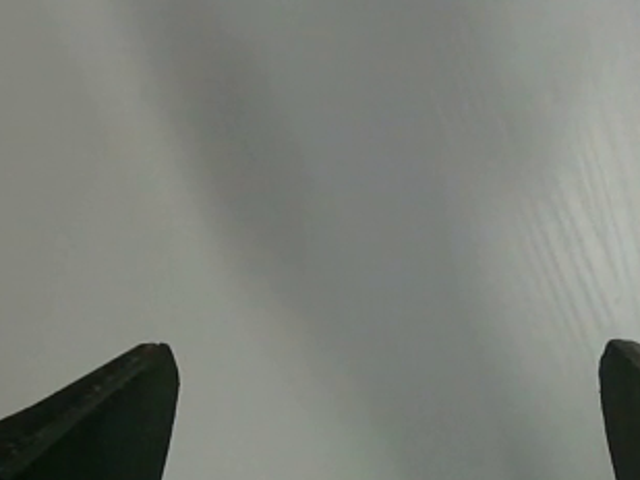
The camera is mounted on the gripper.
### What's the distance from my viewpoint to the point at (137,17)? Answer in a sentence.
The depth is 29.8 cm.

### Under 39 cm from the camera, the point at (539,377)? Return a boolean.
true

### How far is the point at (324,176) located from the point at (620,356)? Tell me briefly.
Best guess: 18.1 cm.

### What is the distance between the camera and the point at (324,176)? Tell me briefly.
Estimated at 30.1 cm.

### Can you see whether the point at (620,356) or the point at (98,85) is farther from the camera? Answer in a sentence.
My answer is the point at (98,85).

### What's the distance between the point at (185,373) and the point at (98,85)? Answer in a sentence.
It comes to 11.8 cm.

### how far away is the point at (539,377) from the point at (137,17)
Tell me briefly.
About 20.1 cm apart.

